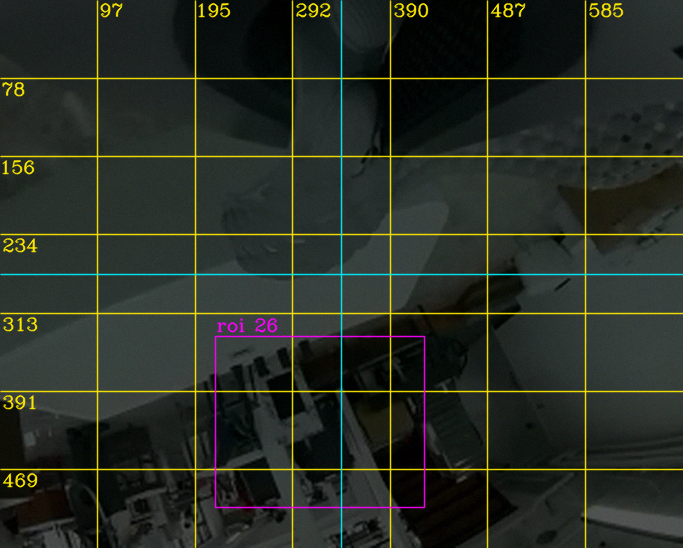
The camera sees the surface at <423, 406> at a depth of 364 cm.
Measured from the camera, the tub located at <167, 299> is 78 cm away.
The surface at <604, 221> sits 195 cm from the camera.
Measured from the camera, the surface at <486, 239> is 269 cm away.
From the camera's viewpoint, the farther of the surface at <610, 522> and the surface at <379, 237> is the surface at <610, 522>.
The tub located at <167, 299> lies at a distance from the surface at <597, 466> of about 437 cm.
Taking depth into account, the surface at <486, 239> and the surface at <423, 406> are 211 cm apart.
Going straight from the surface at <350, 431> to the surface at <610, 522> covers 275 cm.
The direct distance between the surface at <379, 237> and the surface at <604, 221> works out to 200 cm.
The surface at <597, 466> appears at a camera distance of 276 cm.
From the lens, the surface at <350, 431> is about 357 cm away.
